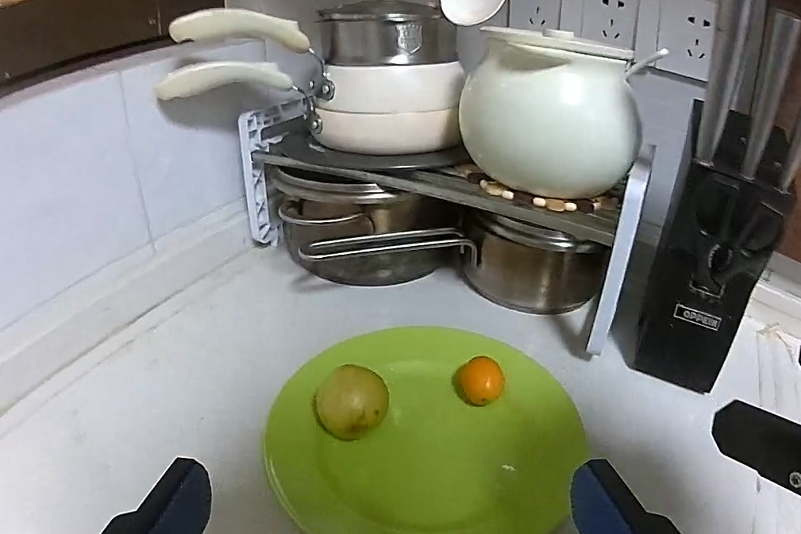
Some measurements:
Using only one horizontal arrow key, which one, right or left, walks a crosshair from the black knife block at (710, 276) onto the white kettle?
left
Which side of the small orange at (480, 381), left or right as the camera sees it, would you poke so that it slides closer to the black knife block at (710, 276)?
left
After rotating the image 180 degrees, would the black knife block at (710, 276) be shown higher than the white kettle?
yes
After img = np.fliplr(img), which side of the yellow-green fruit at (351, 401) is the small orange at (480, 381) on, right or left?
left
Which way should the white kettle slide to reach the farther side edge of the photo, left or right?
left
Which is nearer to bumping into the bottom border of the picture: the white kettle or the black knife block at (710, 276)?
the black knife block
